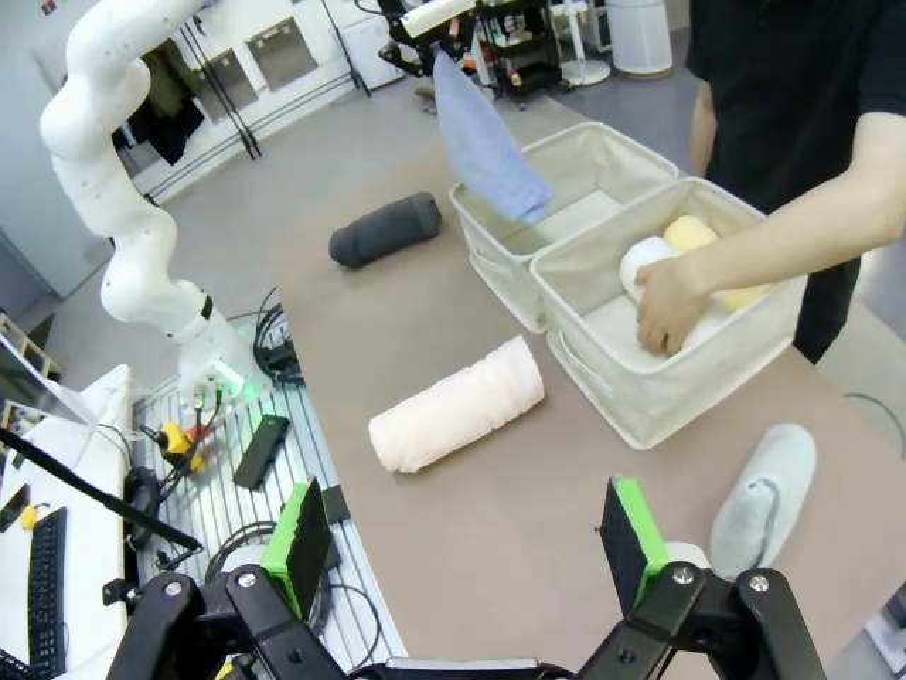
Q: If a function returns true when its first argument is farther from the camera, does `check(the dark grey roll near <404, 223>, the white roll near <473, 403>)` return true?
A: yes
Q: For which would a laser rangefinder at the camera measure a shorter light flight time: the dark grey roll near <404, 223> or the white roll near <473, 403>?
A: the white roll
